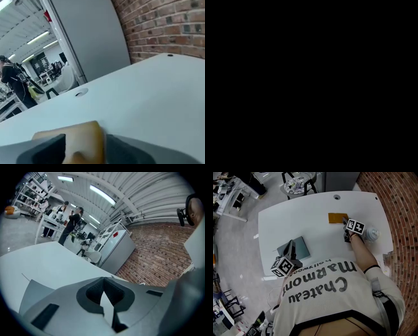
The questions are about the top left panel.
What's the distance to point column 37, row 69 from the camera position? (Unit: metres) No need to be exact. The camera is 4.19 metres from point column 37, row 69.
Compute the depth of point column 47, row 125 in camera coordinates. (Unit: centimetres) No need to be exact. Roughly 19 centimetres from the viewpoint.
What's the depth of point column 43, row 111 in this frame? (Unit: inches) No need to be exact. 10 inches from the camera.
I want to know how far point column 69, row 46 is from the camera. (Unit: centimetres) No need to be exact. That's 66 centimetres.
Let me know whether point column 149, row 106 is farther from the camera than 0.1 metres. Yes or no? Yes
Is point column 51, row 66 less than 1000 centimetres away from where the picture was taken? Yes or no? Yes
